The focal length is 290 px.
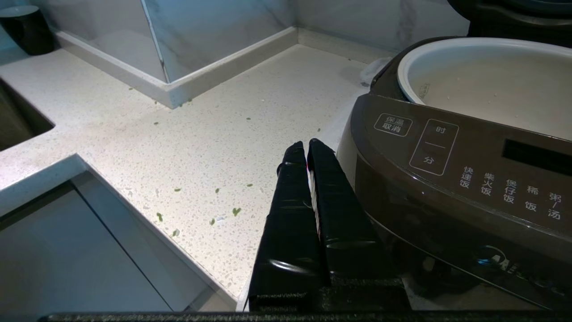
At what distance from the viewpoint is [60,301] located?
1.949 feet

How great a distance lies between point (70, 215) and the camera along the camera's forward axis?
52.6cm

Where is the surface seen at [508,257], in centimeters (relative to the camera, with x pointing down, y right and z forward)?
(4.2, 10.0, 13.0)

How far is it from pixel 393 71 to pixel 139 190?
372 millimetres

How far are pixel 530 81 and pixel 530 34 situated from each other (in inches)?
2.19

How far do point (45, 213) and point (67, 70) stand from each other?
1.234 feet

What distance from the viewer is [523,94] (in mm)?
364

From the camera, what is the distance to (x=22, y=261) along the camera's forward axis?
1.637 feet

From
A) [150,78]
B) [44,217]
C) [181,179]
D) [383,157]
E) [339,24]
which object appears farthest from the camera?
[339,24]

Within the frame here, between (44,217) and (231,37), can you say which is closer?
(44,217)

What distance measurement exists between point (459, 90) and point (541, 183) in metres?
0.286

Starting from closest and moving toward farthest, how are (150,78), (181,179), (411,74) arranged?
(411,74), (181,179), (150,78)

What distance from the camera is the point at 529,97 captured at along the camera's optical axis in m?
0.362

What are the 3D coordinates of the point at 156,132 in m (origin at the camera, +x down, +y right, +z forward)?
(-0.056, -0.231, 0.512)

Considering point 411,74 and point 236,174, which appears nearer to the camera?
point 411,74

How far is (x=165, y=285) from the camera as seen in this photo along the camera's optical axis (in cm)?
84.0

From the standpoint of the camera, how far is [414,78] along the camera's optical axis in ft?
1.118

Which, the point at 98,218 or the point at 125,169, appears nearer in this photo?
the point at 125,169

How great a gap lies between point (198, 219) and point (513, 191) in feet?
1.097

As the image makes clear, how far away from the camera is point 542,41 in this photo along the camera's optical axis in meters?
0.348

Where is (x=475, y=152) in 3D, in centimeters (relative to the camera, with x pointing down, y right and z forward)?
(-0.7, 10.4, 15.9)

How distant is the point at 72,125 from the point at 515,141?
637mm

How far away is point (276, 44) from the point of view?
728mm
